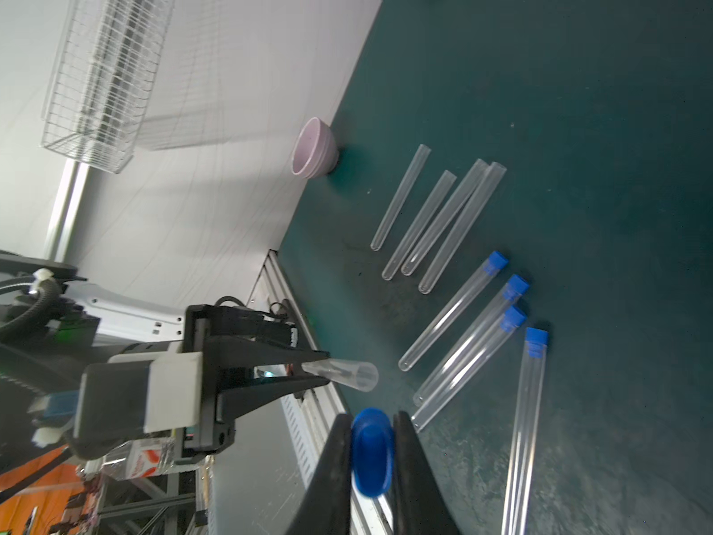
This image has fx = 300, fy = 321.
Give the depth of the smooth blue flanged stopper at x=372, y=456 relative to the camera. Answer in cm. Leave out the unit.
8.2
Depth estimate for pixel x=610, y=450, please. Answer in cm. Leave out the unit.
19.1
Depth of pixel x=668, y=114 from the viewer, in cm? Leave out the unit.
20.6
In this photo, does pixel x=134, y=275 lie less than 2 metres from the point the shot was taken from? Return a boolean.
true
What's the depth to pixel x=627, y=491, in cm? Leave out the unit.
18.0
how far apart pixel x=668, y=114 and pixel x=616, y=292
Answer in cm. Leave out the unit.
12.6
